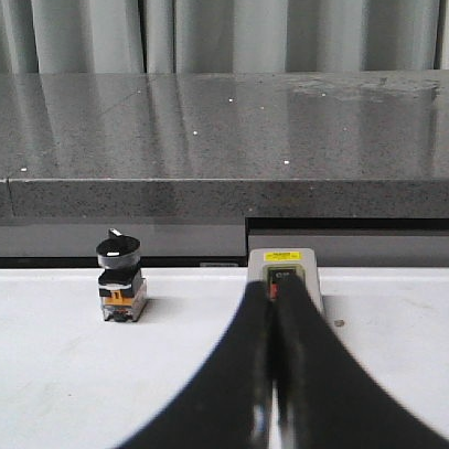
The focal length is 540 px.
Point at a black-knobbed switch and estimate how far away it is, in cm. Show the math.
Pixel: (120, 275)
Endpoints: (120, 231), (124, 322)
Size in pixels = √((124 − 120)² + (322 − 231)²) = 91 px
Physical size ≈ 7.6 cm
Depth = focal length × physical size / size in pixels = 540 × 7.6 / 91 = 45.1 cm
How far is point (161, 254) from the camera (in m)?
0.555
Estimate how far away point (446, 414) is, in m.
0.359
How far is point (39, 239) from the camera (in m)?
0.551
